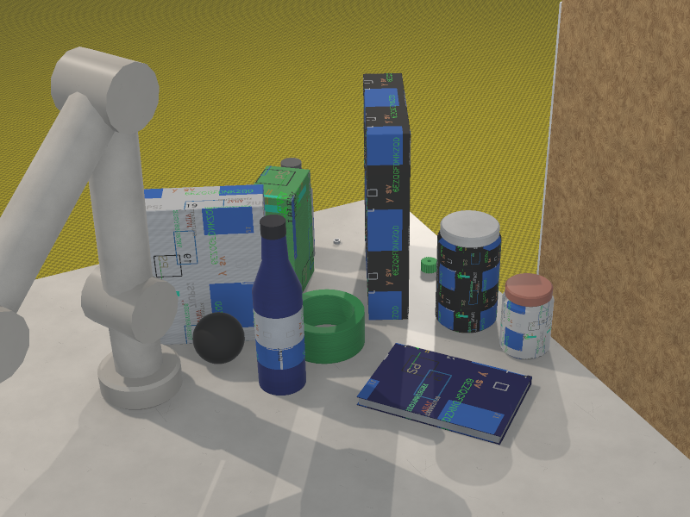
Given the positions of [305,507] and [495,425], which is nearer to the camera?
[305,507]

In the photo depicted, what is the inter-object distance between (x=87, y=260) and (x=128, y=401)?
188.4cm

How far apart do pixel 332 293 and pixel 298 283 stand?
0.549ft

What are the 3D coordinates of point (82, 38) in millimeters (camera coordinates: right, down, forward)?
(-1160, -973, 4765)

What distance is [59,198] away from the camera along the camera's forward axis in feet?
3.59

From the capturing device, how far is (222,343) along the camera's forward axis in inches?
53.29

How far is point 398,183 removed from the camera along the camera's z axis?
1.36 meters

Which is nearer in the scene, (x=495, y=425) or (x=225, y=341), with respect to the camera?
(x=495, y=425)

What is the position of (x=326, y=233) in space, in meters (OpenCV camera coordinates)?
(-0.029, -0.040, 1.681)

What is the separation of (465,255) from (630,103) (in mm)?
484

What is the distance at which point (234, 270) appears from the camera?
1.38m

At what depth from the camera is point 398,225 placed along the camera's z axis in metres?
1.40

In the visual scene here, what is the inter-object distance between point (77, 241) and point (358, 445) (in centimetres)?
214.1

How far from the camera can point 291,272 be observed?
4.160 ft

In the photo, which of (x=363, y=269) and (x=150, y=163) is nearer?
(x=363, y=269)

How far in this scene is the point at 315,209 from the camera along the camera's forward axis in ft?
11.01

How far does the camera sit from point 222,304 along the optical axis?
4.605ft
